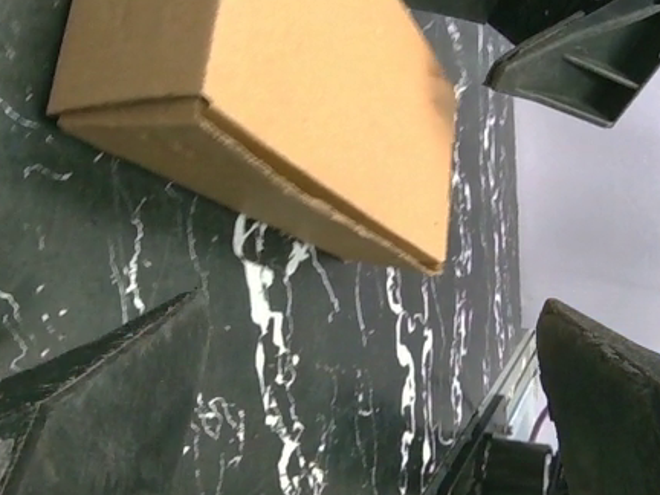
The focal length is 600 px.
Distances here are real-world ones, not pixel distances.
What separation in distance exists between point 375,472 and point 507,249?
380mm

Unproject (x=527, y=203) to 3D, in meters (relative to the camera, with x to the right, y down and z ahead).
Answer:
(0.249, -0.055, 0.737)

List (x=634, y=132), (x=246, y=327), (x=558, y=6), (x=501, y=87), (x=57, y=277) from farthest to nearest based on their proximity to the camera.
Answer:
(x=634, y=132), (x=558, y=6), (x=501, y=87), (x=246, y=327), (x=57, y=277)

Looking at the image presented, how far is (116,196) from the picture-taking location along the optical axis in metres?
0.18

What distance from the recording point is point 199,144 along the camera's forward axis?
0.15 meters

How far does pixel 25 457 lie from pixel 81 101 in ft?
0.33

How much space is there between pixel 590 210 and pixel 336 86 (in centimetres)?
60.5

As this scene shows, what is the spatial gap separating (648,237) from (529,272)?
0.15 m

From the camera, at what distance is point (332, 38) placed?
0.19 metres

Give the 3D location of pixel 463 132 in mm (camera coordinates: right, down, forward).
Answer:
(113, -97, 496)

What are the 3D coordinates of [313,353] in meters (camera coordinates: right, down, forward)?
(-0.007, 0.049, 0.281)

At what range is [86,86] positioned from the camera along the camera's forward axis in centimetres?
15.1

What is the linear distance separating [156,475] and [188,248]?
0.323 ft

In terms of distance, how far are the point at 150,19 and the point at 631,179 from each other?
0.67m

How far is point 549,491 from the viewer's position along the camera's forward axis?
1.566ft

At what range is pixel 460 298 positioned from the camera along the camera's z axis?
49.3 centimetres

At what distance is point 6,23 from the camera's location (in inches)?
5.87

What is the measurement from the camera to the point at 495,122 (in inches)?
23.65

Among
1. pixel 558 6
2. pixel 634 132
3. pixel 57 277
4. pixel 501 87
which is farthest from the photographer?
pixel 634 132

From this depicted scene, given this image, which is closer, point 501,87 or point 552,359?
point 552,359

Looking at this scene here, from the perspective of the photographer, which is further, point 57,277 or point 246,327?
point 246,327

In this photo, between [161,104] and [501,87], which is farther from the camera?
[501,87]

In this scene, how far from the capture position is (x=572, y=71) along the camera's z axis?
0.27 metres
